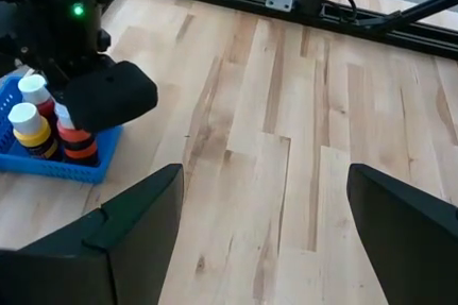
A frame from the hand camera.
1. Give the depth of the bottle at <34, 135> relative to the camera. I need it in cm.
35.8 cm
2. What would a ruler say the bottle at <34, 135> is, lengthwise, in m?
0.068 m
